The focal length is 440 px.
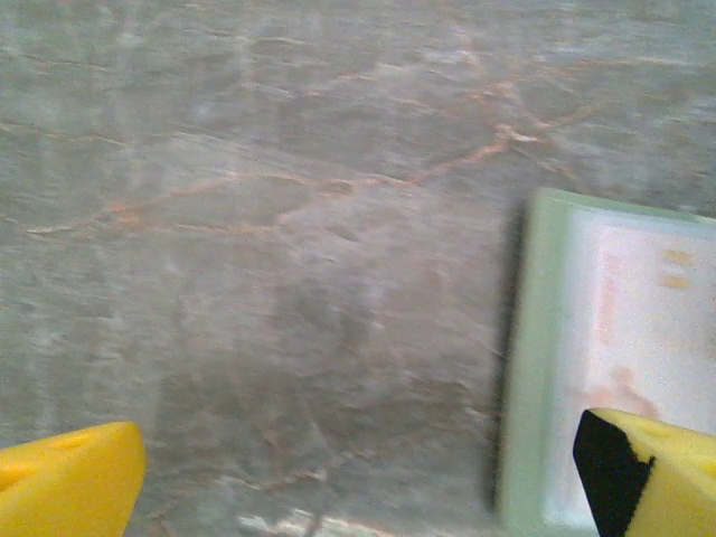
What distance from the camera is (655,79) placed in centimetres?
15.0

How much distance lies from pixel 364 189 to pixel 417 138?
0.025 metres

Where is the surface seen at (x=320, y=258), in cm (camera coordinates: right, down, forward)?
(-1.0, -0.3, 13.6)

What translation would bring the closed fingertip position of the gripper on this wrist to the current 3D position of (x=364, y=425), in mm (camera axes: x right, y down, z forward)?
(2, 13, 40)

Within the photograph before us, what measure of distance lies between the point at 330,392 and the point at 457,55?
117mm

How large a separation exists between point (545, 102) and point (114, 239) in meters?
0.145

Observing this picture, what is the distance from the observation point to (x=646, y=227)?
0.135 meters

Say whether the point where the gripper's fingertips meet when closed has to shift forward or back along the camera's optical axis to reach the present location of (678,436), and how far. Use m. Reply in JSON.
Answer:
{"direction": "back", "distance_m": 0.019}

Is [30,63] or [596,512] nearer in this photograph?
[596,512]

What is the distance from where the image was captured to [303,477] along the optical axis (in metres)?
0.131

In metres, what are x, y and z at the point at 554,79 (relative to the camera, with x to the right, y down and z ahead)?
(0.068, -0.064, 0.147)

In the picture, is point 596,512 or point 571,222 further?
point 571,222

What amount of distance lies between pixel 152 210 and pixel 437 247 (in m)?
0.089

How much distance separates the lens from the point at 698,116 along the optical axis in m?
0.150

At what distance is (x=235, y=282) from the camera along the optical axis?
0.134 metres

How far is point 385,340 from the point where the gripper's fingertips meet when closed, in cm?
4.5

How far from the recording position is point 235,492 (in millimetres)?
129

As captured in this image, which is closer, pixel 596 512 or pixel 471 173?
pixel 596 512

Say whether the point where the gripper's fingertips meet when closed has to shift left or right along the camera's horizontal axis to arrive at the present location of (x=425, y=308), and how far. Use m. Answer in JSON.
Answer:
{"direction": "right", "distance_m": 0.022}

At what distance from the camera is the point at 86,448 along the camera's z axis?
0.253 feet

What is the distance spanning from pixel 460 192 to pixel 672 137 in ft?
0.256

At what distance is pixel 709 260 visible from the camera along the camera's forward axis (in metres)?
0.136

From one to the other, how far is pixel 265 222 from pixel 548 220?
0.087 m

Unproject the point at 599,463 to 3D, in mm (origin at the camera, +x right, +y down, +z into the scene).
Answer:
(48, 38, 85)

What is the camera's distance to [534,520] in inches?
4.97
